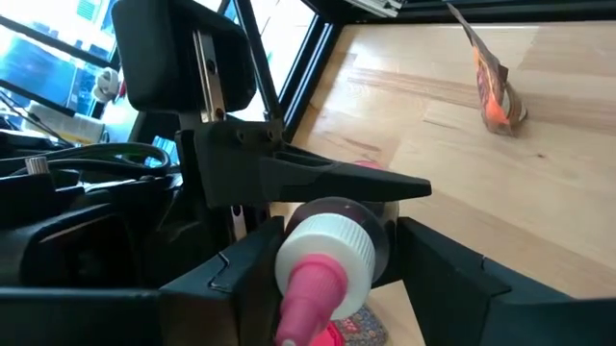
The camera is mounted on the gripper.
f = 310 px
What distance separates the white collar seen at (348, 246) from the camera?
I'd say 7.7 centimetres.
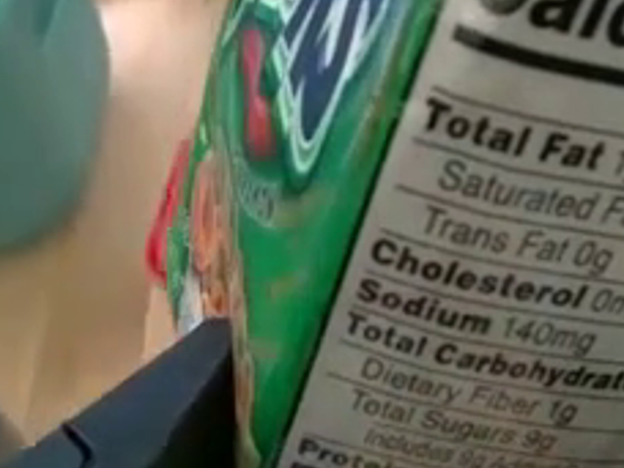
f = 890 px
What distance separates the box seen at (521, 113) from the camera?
I'd say 5.9 centimetres.
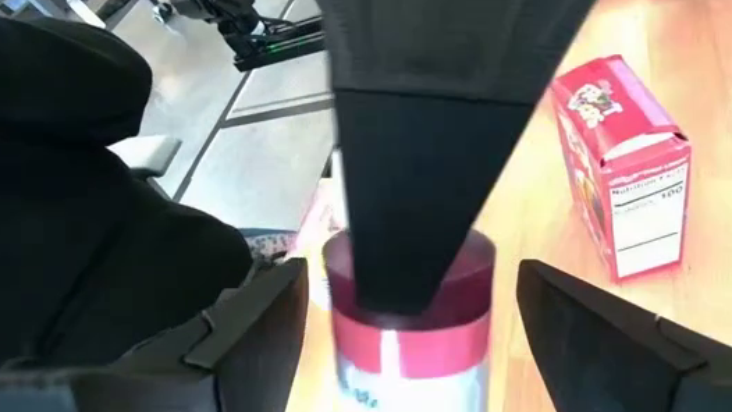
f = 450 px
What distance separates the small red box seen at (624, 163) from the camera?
I'd say 20.4 centimetres.
